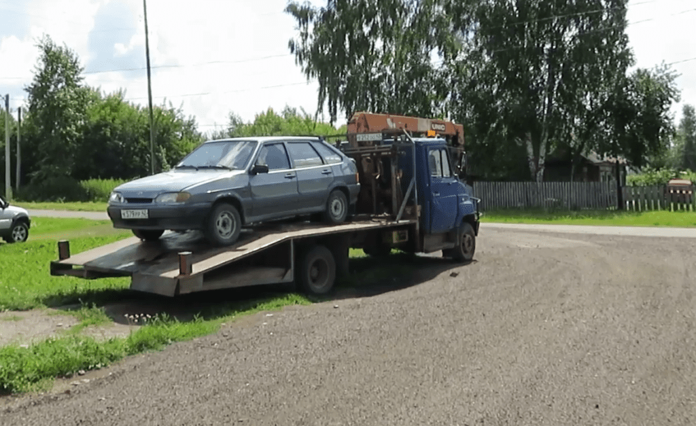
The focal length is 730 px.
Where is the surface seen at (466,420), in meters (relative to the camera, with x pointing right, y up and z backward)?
(0.81, -1.42, -4.99)

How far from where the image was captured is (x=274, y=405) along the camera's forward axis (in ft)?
17.4

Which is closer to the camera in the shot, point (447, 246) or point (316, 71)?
point (447, 246)

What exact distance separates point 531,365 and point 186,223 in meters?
4.85

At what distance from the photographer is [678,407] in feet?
17.4

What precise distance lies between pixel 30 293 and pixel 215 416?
6173mm

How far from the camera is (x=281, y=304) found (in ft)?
31.3

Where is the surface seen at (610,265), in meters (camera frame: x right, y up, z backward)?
(4.74, -0.95, -13.23)

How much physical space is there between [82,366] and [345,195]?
6.22 metres

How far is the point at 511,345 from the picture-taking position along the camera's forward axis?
7070 mm

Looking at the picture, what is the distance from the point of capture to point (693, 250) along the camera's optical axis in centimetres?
1574

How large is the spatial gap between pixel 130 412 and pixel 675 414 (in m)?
3.85

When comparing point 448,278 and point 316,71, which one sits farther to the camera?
point 316,71

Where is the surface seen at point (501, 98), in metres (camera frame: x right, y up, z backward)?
(7.29, 5.43, -34.84)

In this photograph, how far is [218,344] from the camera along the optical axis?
721 cm

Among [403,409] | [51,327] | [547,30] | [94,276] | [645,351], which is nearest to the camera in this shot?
[403,409]

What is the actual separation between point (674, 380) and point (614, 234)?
1598 centimetres

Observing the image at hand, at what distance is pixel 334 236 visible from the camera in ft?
37.4

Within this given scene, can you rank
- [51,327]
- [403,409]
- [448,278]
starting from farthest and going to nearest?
[448,278] → [51,327] → [403,409]

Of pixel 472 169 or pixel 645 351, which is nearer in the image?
pixel 645 351

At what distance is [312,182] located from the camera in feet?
36.8

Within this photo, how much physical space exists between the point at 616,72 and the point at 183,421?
33.1 meters

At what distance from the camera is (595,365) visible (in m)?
6.33
